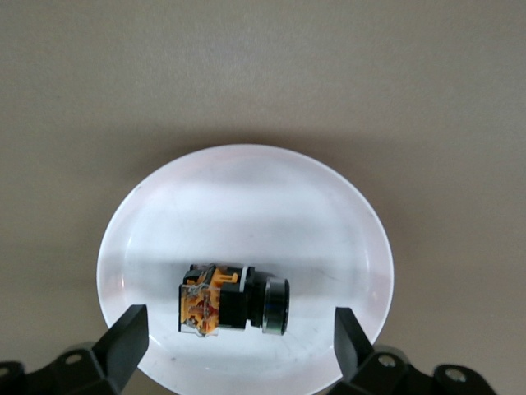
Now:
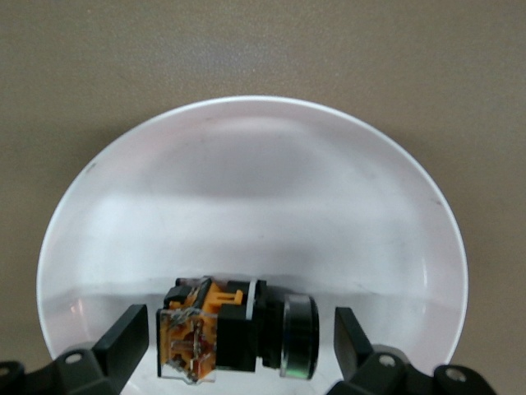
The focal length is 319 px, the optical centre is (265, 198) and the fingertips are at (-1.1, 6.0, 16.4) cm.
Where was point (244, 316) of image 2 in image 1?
[238, 289]
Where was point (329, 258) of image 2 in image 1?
[299, 251]
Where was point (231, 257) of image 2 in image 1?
[230, 250]
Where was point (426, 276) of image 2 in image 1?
[367, 263]
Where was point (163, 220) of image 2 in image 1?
[182, 223]
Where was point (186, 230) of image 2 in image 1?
[198, 230]
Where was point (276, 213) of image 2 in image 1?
[262, 219]
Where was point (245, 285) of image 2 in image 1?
[239, 270]
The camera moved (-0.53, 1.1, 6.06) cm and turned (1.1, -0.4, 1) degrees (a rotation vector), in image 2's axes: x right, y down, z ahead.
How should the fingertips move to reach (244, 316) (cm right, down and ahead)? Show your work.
Match in image 1: (238, 289)
Lens distortion: small
Without the rotation = (238, 289) rotated by (-1.1, 0.4, -1) degrees = (242, 296)
Parallax in y = 296 - 316 = -20 px
Pixels from centre = 296 - 198 = 98 px
Depth = (focal length × move down - pixels from centre × move ahead) / parallax = (319 × 1.1 - 98 × 6.06) / (-20) = (350.9 - 593.88) / (-20) = -242.98 / (-20) = 12.1 cm
Right of the camera = (x - centre x) × depth / focal length = (244 - 265) × 12.1 / 319 = -0.8 cm
Down from the camera = (y - centre y) × depth / focal length = (316 - 198) × 12.1 / 319 = 4.5 cm
Offset = (right, down, depth) - fingertips = (-0.8, 4.5, 12.1) - (-1.1, 6.0, 16.4) = (0.3, -1.5, -4.3) cm
Is that point where the fingertips would close? no
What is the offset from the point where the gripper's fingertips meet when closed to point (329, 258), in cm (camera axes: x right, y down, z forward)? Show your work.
Match in image 1: (299, 251)
Lens distortion: small
Without the rotation = (299, 251) rotated by (-1.1, 0.4, -1) degrees = (302, 257)
Parallax in x = 302 - 329 = -27 px
Pixels from centre = 302 - 265 = 37 px
Depth = (focal length × move right - pixels from centre × move ahead) / parallax = (319 × (-0.53) - 37 × 6.06) / (-27) = (-169.07 - 224.22) / (-27) = -393.29 / (-27) = 14.6 cm
Right of the camera = (x - centre x) × depth / focal length = (329 - 265) × 14.6 / 319 = 2.9 cm
Down from the camera = (y - centre y) × depth / focal length = (258 - 198) × 14.6 / 319 = 2.7 cm
Offset = (right, down, depth) - fingertips = (2.9, 2.7, 14.6) - (-1.1, 6.0, 16.4) = (4.0, -3.3, -1.8) cm
Is that point where the fingertips would close? no
